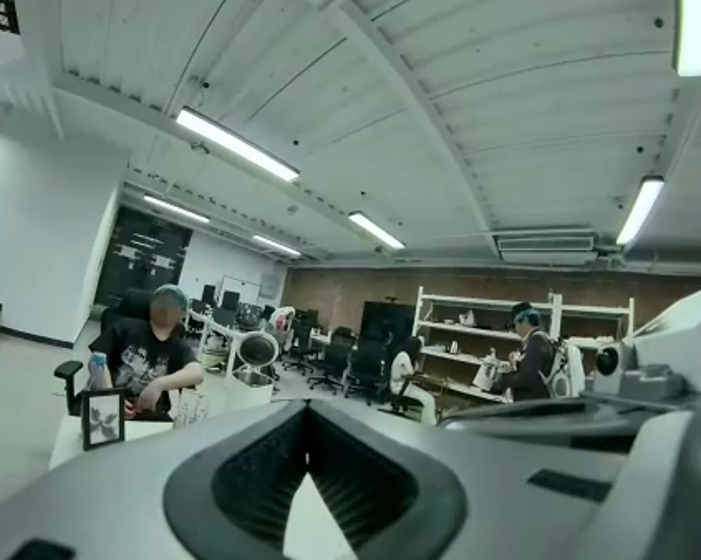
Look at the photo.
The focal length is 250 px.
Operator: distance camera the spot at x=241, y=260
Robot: 490 cm
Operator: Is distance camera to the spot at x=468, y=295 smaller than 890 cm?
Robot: Yes
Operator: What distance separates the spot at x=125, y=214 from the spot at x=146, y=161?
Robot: 187 cm
